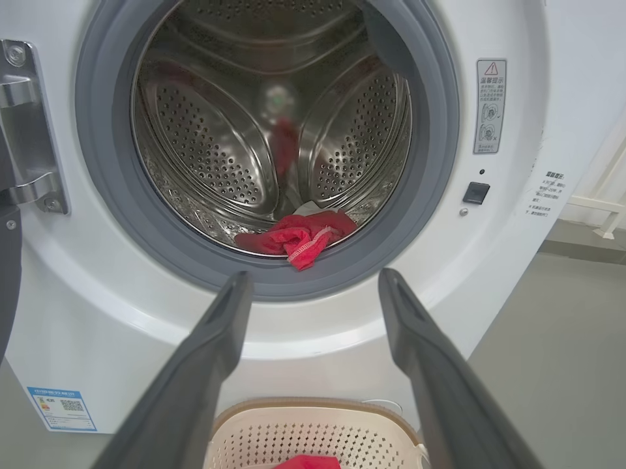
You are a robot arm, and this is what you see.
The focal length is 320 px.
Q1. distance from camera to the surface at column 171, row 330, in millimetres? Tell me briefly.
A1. Depth: 379mm.

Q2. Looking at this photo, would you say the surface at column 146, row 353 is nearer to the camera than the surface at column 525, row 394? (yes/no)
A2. yes

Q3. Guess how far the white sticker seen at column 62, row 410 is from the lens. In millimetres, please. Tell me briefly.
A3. About 425mm from the camera.

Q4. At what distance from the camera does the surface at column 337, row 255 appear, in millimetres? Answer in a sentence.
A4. The depth is 403mm.

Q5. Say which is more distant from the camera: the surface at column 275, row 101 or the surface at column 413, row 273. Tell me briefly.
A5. the surface at column 275, row 101

